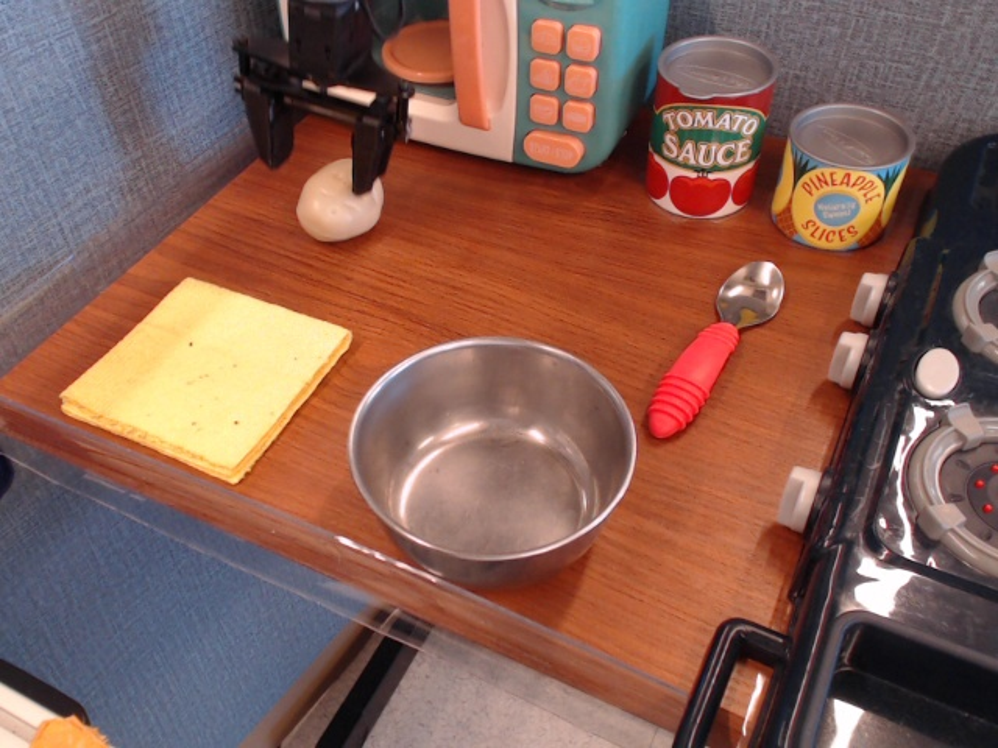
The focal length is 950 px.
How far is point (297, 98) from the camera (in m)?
0.52
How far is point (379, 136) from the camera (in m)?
0.50
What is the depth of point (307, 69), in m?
0.49
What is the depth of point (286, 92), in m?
0.52
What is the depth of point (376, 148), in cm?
50.9
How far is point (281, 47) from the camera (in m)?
0.51
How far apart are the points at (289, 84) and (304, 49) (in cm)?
3.8
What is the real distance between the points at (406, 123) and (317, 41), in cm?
6.1
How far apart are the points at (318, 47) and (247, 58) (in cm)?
5.3
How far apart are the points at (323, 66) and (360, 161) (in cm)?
5.3
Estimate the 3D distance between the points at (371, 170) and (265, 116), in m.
0.07
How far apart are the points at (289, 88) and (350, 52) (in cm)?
4.5
